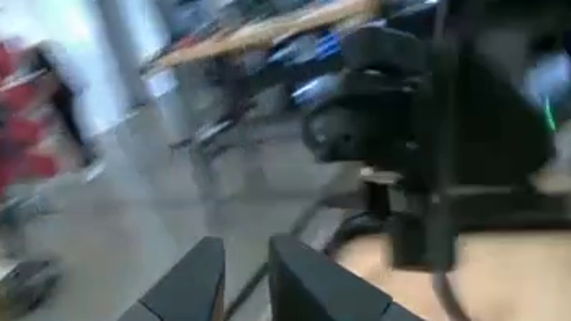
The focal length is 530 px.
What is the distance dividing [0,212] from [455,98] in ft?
10.66

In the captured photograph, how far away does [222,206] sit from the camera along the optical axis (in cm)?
332.4

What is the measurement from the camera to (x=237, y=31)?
109.40 inches

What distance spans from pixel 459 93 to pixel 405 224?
11.3 centimetres

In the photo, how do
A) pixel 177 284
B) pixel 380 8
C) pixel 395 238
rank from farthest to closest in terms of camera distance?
1. pixel 380 8
2. pixel 395 238
3. pixel 177 284

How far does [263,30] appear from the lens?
8.416 feet

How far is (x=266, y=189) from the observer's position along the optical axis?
342.1cm

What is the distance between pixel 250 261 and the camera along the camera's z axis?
2.55 metres

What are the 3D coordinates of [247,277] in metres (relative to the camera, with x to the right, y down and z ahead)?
(-0.181, 0.537, 2.406)

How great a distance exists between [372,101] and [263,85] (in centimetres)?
308.9

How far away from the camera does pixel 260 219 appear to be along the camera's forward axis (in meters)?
3.00

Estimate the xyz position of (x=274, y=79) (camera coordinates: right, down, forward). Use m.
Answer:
(-0.079, -0.510, 3.362)

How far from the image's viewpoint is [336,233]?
78.4cm

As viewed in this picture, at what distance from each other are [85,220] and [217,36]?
179.5 centimetres

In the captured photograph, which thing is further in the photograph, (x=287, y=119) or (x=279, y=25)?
(x=287, y=119)

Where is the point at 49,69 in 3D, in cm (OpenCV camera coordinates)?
(-192.3, -74.9, 408.9)

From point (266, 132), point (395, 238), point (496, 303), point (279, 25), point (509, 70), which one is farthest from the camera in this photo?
point (266, 132)

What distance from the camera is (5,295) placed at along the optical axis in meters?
2.55

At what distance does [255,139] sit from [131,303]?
122.7cm

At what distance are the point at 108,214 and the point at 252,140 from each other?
1.33 metres

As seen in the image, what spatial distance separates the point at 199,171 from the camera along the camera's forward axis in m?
3.13

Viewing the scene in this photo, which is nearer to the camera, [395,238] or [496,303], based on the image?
[395,238]

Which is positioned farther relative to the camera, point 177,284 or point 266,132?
point 266,132
